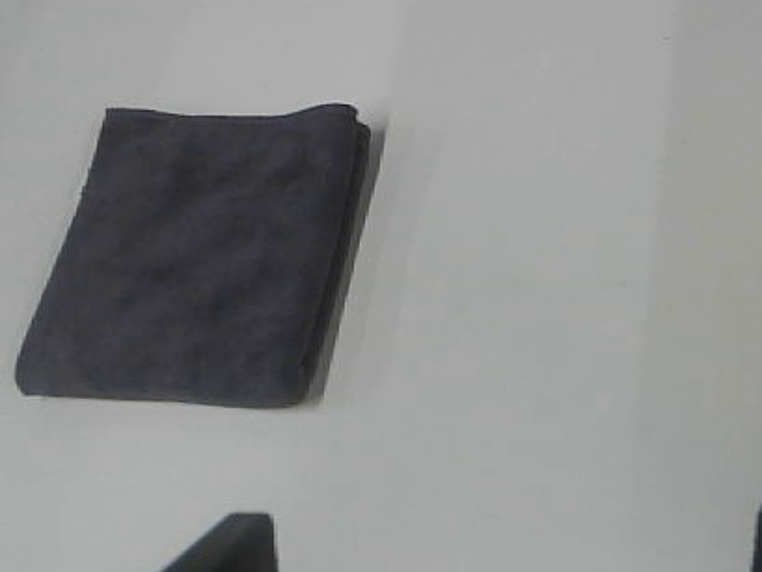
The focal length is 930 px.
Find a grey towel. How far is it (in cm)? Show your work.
Pixel: (190, 291)
Opposite edges: (64, 242), (343, 258)
Size in pixels = √((343 − 64)² + (258 − 242)²) = 279 px
Real size ≈ 14.6 cm
Depth = focal length × real size ÷ size in pixels = 930 × 14.6 ÷ 279 = 48.7 cm
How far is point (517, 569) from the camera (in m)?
0.40
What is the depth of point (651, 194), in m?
0.46
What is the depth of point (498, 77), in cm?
49.8
